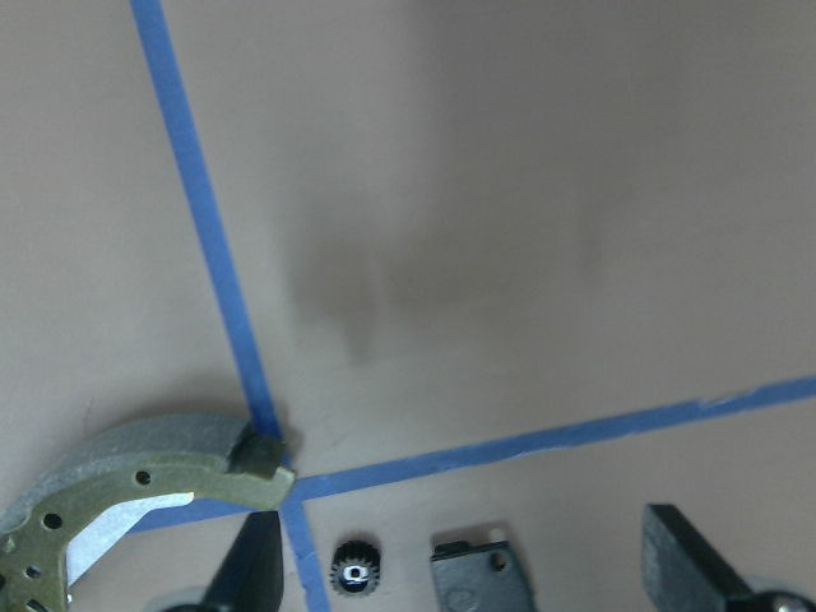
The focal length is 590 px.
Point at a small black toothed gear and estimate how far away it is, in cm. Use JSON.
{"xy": [355, 564], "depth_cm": 24.8}
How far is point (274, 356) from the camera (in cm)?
23.2
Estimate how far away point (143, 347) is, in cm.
22.9
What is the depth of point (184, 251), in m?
0.22
